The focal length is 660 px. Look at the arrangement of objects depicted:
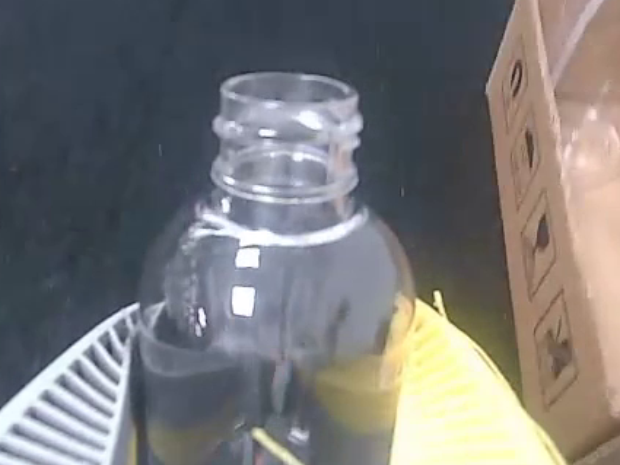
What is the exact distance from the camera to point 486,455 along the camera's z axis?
93mm

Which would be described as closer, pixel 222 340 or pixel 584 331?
pixel 222 340

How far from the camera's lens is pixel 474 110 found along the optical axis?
0.865 feet

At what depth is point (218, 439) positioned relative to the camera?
0.101 metres

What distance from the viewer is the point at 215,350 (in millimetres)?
99

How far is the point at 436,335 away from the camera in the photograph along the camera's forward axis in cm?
11.7

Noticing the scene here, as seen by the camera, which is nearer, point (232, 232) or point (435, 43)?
point (232, 232)

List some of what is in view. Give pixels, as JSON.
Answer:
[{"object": "clear bottle", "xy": [274, 277]}]

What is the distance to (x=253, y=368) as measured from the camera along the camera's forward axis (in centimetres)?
9.8

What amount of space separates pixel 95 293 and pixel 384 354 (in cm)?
13.0

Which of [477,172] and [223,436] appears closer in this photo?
[223,436]

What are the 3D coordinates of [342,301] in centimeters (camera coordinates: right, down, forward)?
(0.5, 1.0, 10.0)

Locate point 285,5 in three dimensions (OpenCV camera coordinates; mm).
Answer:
(-11, -102, 296)

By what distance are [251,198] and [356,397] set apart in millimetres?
34

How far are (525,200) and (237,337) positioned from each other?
14.3 cm

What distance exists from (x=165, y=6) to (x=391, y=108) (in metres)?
0.114

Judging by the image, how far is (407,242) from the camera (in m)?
0.225

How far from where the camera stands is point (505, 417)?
9.9cm
